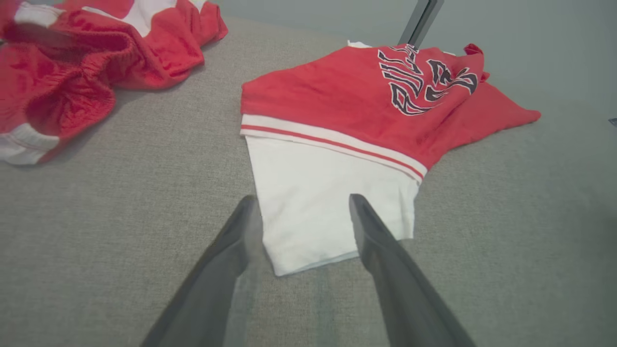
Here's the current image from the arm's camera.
- Tell me the distance between the camera and pixel (512,329). In inches, please.
= 6.4
- Now find how far pixel (50,177) is from pixel (305,41). In inches, please.
= 12.6
- How far from the camera would you say pixel (305,41) is in inches?
= 13.2
- Looking at this photo, what's the depth of pixel (358,28) in inches?
= 24.4
